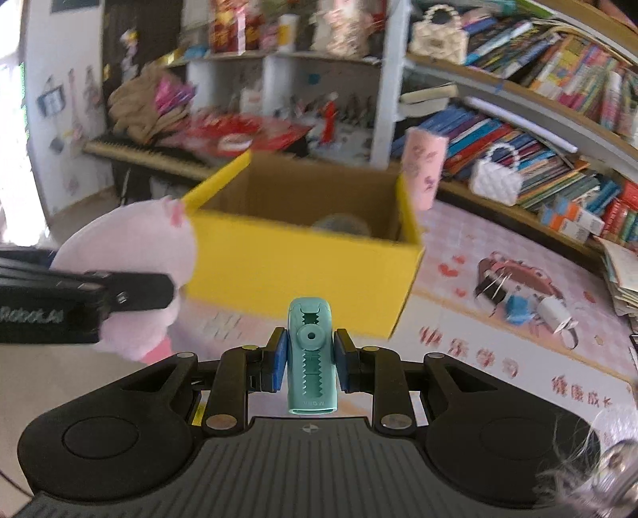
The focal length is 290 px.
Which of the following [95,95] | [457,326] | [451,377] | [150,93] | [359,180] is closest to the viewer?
[451,377]

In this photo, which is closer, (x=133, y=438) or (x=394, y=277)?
(x=133, y=438)

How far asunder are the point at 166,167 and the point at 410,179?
580 millimetres

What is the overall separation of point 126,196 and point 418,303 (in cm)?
133.3

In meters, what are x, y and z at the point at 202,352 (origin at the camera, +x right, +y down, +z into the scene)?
(-0.106, 0.088, 0.278)

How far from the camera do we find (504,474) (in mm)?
34

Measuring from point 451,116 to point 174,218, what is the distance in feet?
2.33

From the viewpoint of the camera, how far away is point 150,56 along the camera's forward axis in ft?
4.19

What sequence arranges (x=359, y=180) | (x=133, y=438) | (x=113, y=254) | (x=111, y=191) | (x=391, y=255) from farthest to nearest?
(x=111, y=191), (x=359, y=180), (x=391, y=255), (x=113, y=254), (x=133, y=438)

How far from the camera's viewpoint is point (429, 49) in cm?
48.5

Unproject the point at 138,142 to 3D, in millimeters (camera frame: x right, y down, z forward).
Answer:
(-572, -414, 834)

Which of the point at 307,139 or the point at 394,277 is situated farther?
the point at 307,139

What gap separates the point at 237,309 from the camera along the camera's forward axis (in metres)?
0.32

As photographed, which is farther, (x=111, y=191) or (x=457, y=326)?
(x=111, y=191)

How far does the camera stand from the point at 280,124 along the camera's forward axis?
789mm

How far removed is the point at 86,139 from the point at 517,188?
2.73 meters

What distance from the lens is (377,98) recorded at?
2.705 feet

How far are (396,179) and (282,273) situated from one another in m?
0.24

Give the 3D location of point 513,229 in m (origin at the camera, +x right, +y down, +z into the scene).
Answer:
(0.496, -0.085, 0.592)

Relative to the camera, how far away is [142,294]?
0.382 feet

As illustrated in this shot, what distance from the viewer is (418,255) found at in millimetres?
239

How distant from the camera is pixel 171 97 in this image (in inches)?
36.25

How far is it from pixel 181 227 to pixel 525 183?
75.0cm
